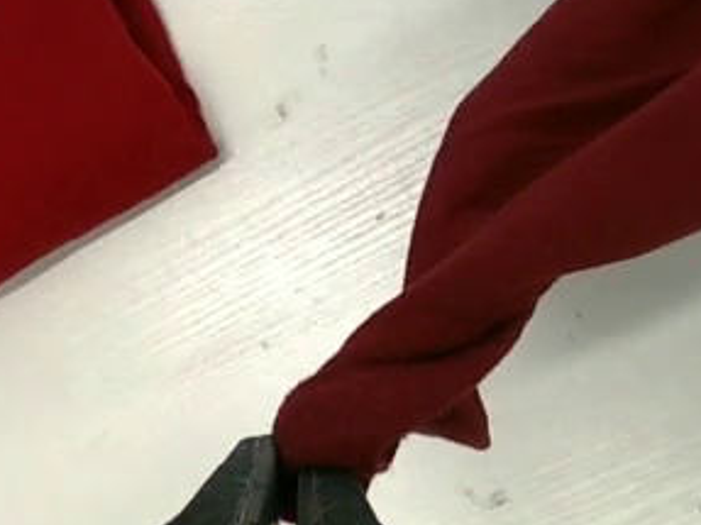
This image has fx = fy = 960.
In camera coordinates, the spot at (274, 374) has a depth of 16.5 in.
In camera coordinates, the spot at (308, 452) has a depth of 5.4 in.
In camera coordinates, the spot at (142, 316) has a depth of 16.8 in.
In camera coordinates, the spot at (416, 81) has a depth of 16.3 in.
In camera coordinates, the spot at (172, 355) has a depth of 16.7 in.
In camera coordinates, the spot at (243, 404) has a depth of 16.5 in.
